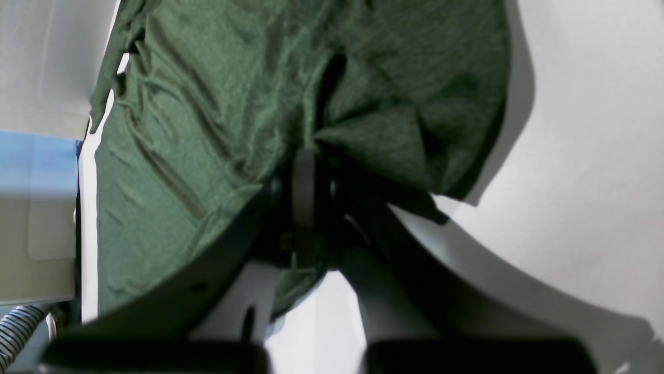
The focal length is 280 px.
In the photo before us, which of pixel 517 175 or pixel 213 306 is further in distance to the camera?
pixel 517 175

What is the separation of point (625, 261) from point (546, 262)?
16mm

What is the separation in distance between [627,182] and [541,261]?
2.7 centimetres

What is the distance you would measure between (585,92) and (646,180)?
0.99 inches

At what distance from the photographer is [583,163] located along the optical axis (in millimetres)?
72

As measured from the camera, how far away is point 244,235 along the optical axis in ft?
0.246

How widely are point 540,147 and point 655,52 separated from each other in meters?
0.030

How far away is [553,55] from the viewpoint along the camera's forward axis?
0.077 metres

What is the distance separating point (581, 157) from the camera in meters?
0.073

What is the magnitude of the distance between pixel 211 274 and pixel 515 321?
6.0 cm

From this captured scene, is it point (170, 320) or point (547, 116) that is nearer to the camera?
point (170, 320)

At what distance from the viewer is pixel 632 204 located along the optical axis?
66mm

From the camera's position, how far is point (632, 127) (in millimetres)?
66

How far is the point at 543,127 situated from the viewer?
0.078 meters

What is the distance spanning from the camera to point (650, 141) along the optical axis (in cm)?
6.4

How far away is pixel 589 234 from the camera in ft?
0.236

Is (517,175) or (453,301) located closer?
(453,301)

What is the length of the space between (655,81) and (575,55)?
1.8cm

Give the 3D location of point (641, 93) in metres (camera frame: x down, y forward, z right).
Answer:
(-0.022, 0.065, 0.072)

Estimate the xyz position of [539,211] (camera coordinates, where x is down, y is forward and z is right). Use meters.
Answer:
(0.007, 0.079, 0.058)

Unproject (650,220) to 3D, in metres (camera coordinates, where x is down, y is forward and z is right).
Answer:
(0.008, 0.064, 0.074)
